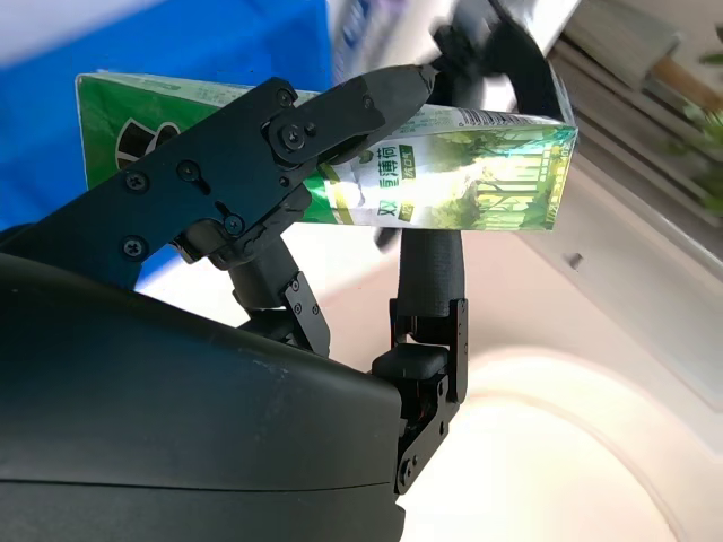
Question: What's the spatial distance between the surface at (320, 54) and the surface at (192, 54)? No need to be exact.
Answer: 86 mm

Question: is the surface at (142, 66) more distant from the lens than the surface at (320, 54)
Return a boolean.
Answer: false

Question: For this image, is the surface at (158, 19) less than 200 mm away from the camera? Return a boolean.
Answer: false

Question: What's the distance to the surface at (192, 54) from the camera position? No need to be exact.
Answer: 273 mm

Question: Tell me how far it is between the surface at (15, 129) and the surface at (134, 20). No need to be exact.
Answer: 94 mm

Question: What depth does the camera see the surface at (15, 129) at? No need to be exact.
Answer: 251 mm

